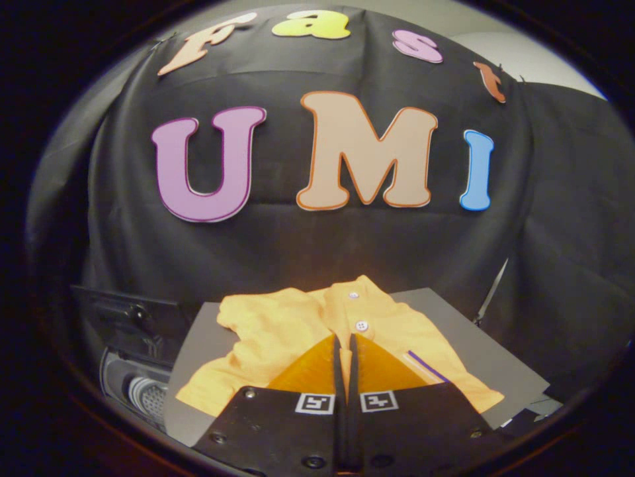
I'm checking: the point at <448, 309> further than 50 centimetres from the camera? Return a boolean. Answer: False
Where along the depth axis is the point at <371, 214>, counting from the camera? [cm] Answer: 50.8 centimetres.
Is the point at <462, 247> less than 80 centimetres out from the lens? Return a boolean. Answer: True
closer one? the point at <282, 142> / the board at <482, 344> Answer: The board at <482, 344>.
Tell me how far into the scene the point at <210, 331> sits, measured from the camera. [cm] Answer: 24.4 centimetres.
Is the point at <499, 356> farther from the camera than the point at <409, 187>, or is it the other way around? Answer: The point at <409, 187>.
